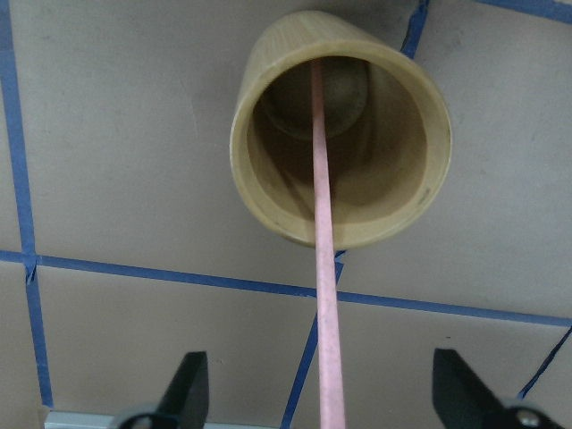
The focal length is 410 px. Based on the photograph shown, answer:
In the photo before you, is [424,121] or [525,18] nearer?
[424,121]

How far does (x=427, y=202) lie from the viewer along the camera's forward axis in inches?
6.44

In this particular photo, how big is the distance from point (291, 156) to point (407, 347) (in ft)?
0.80

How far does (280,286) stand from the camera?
1.128 feet

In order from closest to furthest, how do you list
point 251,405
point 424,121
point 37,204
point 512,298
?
point 424,121
point 37,204
point 512,298
point 251,405

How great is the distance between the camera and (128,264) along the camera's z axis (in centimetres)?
32.5

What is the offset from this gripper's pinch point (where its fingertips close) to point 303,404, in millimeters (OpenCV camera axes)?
(2, 137, 262)

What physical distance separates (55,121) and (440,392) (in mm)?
267

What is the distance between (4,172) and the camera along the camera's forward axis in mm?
282

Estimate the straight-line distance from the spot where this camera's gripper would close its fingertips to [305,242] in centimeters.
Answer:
4.9

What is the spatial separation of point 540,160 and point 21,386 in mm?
489

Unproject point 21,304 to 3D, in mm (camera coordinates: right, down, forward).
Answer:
(-223, 76, 339)

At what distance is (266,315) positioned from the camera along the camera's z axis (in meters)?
0.36

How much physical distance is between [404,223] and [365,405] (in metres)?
0.33

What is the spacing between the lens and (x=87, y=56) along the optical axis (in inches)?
9.76

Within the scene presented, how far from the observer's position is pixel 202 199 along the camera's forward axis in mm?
300

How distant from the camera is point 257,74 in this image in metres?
0.14

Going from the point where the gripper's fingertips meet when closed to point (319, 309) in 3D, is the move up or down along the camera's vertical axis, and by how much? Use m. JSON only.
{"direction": "up", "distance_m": 0.026}

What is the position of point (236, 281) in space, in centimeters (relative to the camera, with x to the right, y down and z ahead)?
(-4.5, 5.8, 33.8)

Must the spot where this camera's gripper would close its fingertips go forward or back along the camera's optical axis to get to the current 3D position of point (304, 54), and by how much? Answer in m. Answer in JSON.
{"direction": "back", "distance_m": 0.027}

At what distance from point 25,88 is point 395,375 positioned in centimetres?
38.9

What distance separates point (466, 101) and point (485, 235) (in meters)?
0.11

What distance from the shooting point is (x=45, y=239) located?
310mm

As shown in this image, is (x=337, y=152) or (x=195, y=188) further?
(x=195, y=188)

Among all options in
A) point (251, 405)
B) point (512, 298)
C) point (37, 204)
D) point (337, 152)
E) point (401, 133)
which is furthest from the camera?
point (251, 405)

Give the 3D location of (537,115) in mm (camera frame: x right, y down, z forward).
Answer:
(167, -65, 280)

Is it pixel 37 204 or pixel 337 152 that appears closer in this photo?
pixel 337 152
